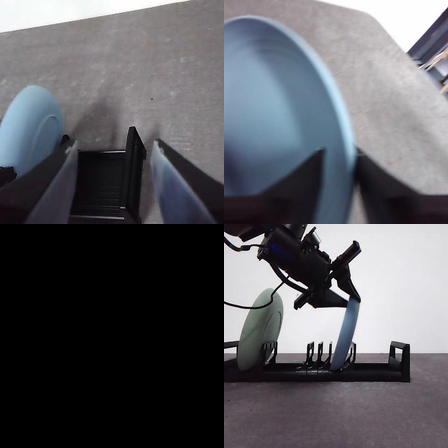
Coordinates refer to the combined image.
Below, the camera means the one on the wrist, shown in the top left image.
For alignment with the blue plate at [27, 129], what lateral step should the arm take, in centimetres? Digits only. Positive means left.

+10

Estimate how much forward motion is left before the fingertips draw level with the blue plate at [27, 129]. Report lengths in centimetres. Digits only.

19

